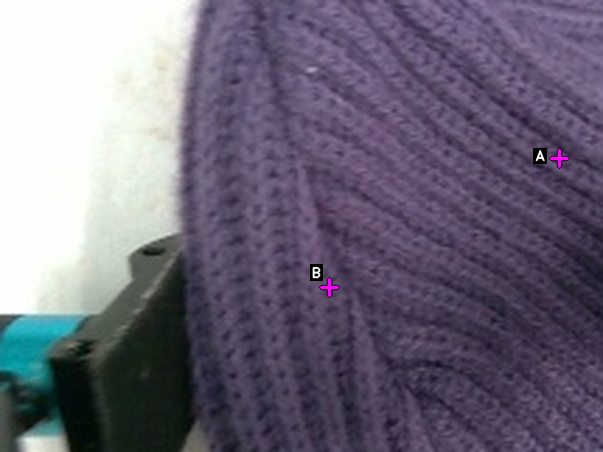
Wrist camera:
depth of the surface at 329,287 0.088 metres.
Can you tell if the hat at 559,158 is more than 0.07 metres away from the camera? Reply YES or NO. YES.
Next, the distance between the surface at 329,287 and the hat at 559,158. 0.039 metres.
